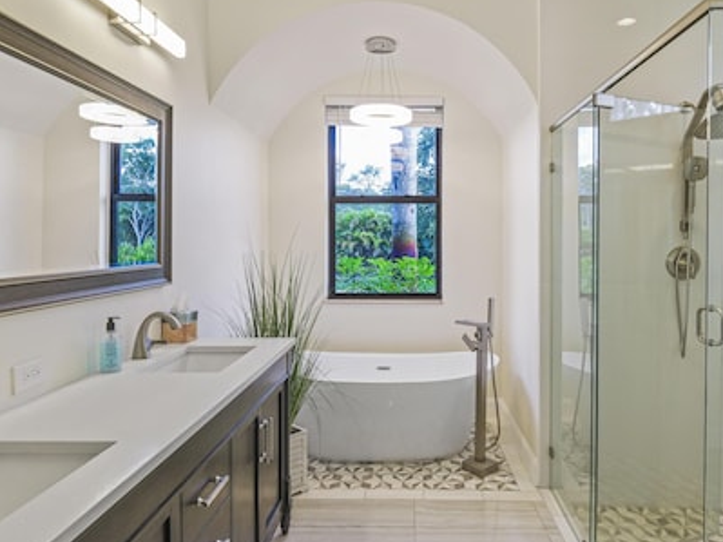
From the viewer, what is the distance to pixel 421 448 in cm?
322

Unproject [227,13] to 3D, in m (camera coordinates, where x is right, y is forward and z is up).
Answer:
(-0.69, 3.00, 1.35)

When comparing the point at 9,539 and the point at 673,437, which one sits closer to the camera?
the point at 9,539

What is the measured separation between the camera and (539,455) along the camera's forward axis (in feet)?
9.53

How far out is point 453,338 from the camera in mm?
4064

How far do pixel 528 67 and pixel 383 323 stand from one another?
2046 millimetres

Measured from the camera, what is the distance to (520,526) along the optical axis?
253 cm

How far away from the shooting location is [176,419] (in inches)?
55.9

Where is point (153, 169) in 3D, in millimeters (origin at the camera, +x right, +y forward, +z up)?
(-845, 2367, 417)

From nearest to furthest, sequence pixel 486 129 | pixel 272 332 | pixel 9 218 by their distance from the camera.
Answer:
pixel 9 218, pixel 272 332, pixel 486 129

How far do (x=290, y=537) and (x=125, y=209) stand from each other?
1563 millimetres

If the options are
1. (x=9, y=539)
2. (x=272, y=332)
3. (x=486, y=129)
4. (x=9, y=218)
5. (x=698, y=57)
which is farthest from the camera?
(x=486, y=129)

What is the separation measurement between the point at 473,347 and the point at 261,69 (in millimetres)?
2007

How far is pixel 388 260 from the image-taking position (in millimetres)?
4204

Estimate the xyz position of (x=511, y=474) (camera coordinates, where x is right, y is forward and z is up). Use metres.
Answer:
(0.86, 3.09, -1.15)

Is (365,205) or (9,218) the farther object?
(365,205)

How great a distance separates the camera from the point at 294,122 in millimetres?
4152

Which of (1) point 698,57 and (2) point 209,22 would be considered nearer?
(1) point 698,57

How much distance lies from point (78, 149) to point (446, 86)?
2.76 metres

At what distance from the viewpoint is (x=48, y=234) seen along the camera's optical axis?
5.75ft

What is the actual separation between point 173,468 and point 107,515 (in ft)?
0.93

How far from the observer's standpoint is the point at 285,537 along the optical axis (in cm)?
251

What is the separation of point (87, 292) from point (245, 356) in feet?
2.00
